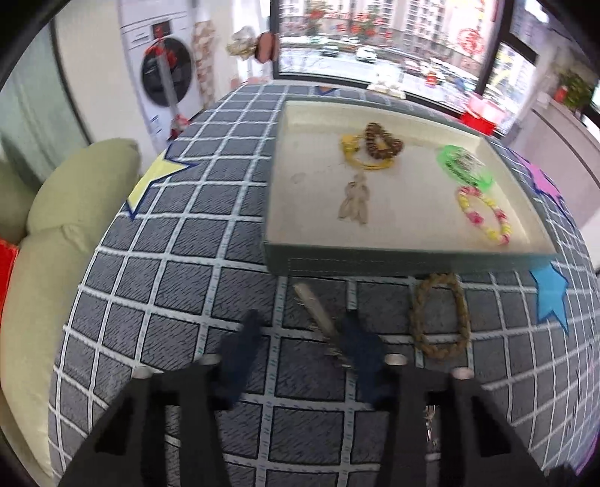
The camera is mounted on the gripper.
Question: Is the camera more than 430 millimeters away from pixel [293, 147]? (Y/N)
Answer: N

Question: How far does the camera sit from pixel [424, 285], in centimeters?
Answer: Pixel [424, 285] sits about 13.6 centimeters away.

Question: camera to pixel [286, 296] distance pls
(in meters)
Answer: I'd estimate 0.135 meters.

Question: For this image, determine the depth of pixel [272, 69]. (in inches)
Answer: It's about 56.1 inches away.

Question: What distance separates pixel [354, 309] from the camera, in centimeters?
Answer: 13.1 centimeters from the camera.

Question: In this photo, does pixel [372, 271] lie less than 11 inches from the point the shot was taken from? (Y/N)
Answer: Y

